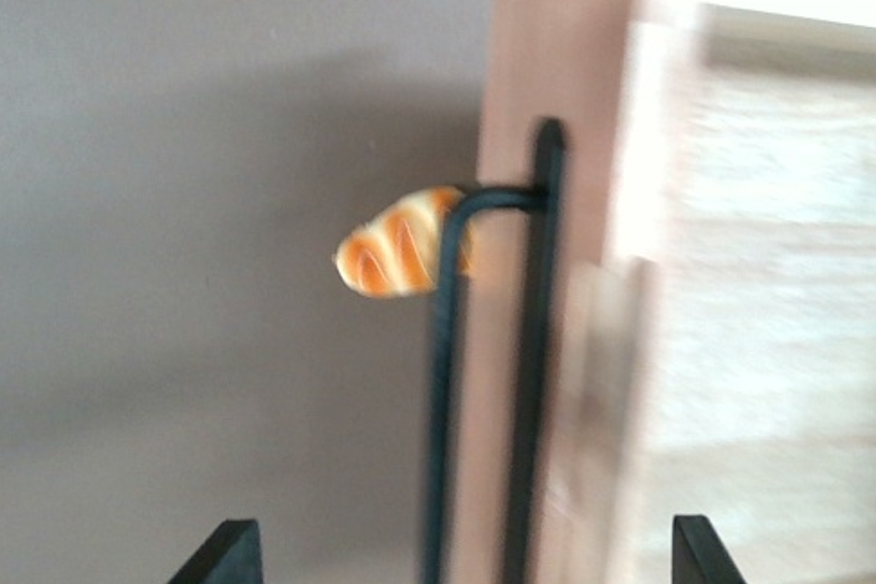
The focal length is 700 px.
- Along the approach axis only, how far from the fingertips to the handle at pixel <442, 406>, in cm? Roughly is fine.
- 6 cm.
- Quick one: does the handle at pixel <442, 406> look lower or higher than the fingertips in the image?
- Higher.
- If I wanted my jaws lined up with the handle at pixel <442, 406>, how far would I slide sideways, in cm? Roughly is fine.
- Left by 1 cm.
